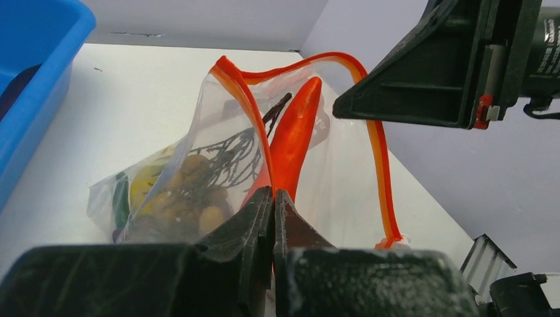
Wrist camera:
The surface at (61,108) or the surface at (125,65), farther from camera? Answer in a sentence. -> It's the surface at (125,65).
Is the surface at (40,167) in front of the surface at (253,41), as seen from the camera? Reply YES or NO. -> YES
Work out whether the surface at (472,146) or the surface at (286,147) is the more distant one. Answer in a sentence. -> The surface at (472,146) is farther.
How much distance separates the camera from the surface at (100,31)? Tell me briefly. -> Around 536mm.
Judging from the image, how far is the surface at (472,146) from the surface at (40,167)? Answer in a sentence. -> It comes to 798mm.
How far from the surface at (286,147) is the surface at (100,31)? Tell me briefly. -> Estimated: 559mm.
